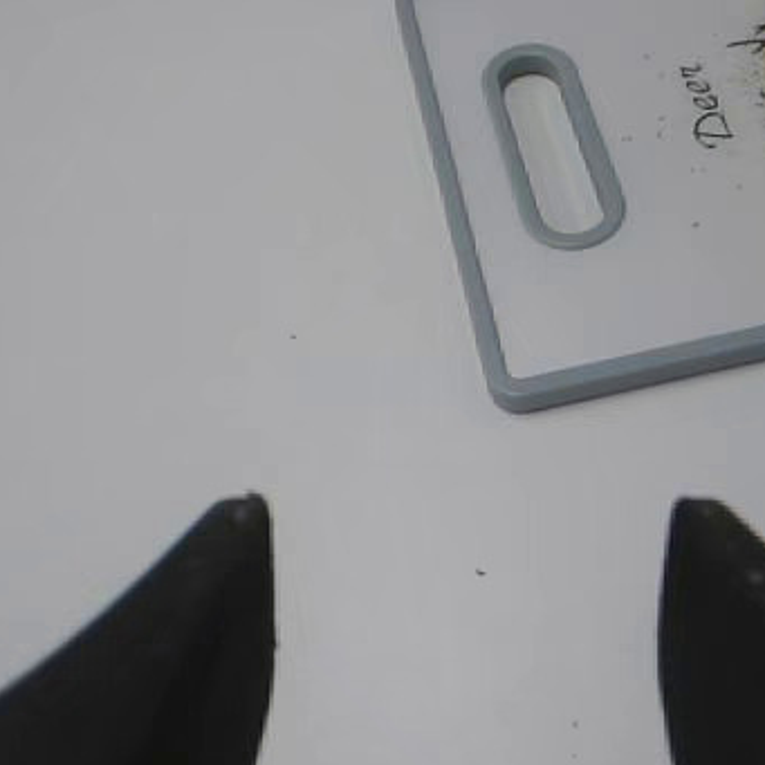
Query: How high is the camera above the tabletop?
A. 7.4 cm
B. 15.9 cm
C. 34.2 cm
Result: C. 34.2 cm
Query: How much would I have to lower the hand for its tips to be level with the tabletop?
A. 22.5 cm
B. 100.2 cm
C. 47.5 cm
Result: A. 22.5 cm
